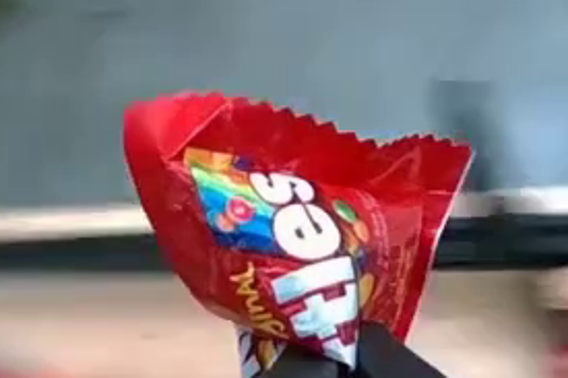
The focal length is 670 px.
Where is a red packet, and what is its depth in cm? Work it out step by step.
Location: (298, 209)
Edge pixels: (154, 225), (423, 280)
Apparent size = √((423 − 154)² + (280 − 225)²) = 275 px
Real size ≈ 4.5 cm
Distance = focal length × real size / apparent size = 670 × 4.5 / 275 = 11.0 cm
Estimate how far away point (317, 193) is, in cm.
10.6
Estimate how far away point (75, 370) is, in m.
0.35
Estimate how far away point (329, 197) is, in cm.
10.6
